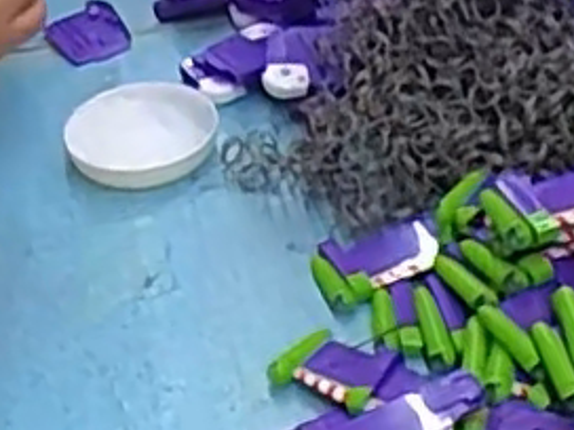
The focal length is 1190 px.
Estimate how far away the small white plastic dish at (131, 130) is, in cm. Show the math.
Opposite edges: (63, 135), (217, 135)
Physical span: about 9.6 cm
Span in the image = 217 - 63 = 154 px
Depth = focal length * physical span / span in the image = 1190 * 9.6 / 154 = 74.2 cm
